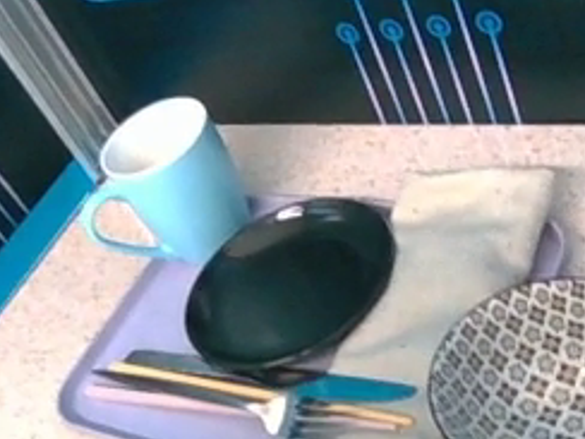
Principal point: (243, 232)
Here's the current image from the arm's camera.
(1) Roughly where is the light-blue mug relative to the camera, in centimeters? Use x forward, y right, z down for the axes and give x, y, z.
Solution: (62.8, -4.9, -4.6)
